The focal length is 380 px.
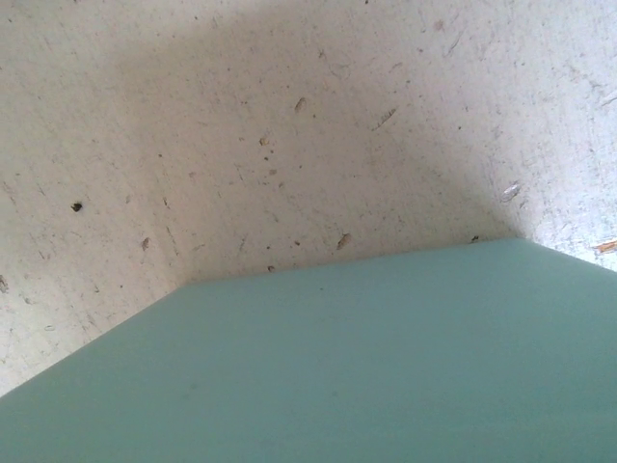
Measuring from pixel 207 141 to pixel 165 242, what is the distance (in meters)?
0.03

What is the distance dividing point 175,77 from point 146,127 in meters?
0.01

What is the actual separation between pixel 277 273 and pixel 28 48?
78 mm

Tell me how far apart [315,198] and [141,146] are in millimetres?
44

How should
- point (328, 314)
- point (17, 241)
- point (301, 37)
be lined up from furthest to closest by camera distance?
point (17, 241) → point (301, 37) → point (328, 314)

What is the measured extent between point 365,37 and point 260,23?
0.02m

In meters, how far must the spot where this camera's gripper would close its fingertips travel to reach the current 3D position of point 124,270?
0.06

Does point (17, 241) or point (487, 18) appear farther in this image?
point (17, 241)

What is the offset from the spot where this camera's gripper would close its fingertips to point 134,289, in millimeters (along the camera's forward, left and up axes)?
(7, 50, 19)

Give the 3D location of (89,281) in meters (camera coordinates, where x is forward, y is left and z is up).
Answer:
(0.103, 0.062, -0.012)

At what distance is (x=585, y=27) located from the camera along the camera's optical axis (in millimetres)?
75

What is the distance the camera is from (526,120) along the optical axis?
81 mm

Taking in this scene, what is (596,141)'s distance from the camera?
8.1cm

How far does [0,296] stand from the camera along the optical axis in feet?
0.35

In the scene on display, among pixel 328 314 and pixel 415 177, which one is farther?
pixel 415 177

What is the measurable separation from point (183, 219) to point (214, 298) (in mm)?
26

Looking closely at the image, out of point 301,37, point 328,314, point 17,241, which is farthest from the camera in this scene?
point 17,241

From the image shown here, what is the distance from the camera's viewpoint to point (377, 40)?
7.9 cm

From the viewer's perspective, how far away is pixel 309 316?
60 mm

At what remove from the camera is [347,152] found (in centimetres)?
8.6

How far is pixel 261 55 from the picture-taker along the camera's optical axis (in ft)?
0.27

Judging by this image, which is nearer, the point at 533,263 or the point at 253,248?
the point at 533,263

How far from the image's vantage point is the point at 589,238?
3.43 inches

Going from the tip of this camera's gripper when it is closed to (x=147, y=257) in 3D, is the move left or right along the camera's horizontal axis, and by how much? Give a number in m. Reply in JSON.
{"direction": "left", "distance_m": 0.045}

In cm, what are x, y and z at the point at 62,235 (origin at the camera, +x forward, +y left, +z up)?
(10.0, 6.8, 0.0)

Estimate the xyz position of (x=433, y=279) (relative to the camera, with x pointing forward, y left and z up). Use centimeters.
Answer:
(6.8, -2.2, -0.8)
